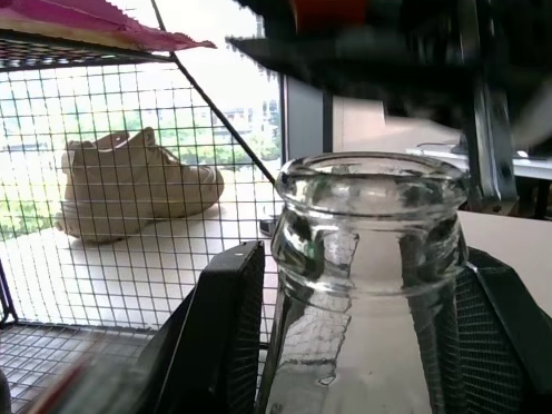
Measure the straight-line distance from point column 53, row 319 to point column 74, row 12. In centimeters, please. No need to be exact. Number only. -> 27
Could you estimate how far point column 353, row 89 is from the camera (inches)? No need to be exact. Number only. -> 5
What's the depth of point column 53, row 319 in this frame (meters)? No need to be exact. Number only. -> 0.36
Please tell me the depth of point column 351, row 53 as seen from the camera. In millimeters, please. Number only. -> 126
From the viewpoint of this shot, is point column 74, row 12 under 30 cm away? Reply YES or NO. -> YES
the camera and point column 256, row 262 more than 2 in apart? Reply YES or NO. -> YES
